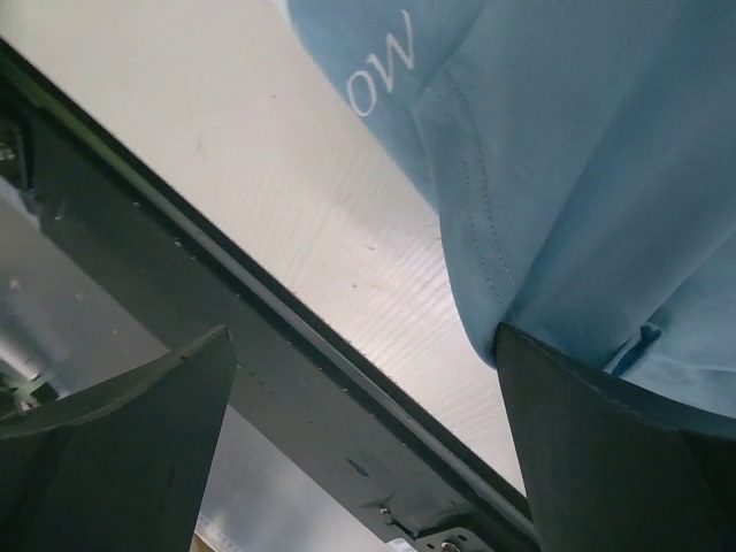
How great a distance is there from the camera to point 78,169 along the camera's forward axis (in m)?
0.32

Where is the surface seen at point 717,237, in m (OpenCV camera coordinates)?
(0.109, -0.014, 0.139)

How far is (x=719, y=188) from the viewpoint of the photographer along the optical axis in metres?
0.13

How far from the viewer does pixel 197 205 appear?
276mm

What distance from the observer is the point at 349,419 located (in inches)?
12.12

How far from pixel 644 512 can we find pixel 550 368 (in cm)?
3.9

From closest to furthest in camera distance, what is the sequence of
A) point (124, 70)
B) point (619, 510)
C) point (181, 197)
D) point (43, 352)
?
1. point (619, 510)
2. point (124, 70)
3. point (181, 197)
4. point (43, 352)

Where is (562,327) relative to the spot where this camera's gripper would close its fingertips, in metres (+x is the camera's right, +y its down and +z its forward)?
(0.067, -0.002, 0.003)

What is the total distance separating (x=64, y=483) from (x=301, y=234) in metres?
0.19

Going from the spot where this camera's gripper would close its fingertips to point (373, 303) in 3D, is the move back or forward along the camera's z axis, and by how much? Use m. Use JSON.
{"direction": "forward", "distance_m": 0.095}

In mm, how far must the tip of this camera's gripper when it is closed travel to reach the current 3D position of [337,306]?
112

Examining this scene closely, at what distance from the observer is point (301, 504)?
1.417ft

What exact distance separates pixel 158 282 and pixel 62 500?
0.999ft

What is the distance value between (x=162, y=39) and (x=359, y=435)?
0.26m

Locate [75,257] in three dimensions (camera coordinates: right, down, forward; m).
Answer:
(-0.264, -0.023, 0.399)

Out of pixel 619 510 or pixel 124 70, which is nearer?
pixel 619 510

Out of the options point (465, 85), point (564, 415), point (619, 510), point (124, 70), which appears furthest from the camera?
point (124, 70)

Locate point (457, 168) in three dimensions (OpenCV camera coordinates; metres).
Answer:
(0.030, -0.039, 0.155)

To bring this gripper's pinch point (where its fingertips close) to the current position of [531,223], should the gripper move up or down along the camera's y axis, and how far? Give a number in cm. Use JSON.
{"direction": "up", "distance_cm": 3.7}

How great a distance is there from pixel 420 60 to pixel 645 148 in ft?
0.27

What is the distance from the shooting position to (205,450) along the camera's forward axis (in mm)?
122

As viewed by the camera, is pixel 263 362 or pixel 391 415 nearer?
pixel 391 415

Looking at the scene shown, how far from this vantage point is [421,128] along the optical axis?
0.531ft

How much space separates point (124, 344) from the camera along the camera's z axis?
1.468ft

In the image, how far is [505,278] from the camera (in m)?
0.15

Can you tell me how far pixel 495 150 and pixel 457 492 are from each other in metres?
0.23

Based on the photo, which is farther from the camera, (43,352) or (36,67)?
(43,352)
